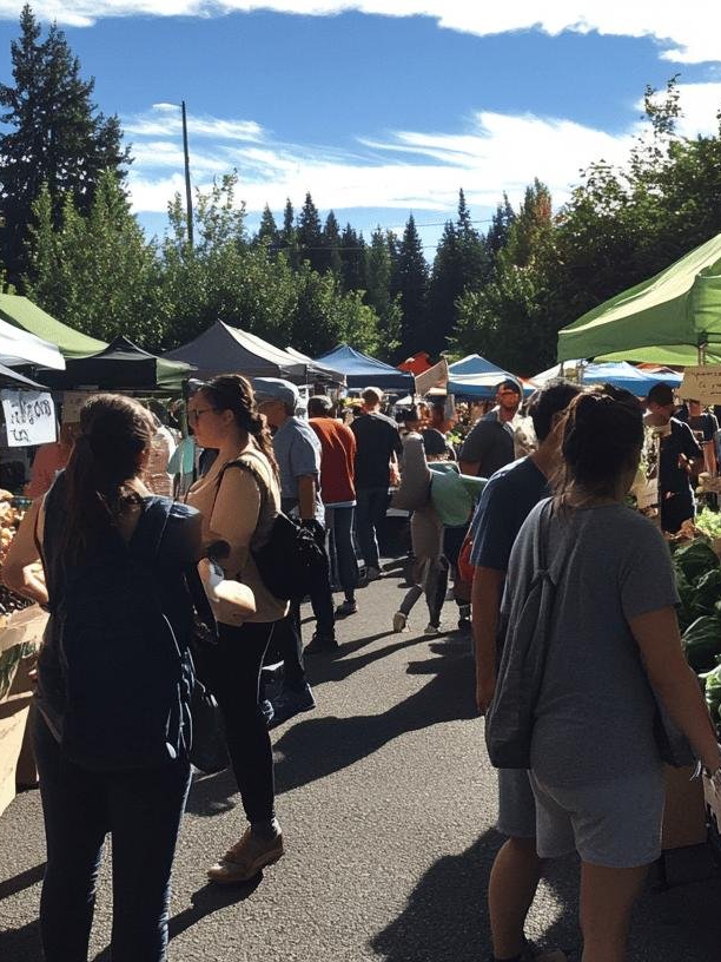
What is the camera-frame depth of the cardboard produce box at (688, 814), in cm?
425.4
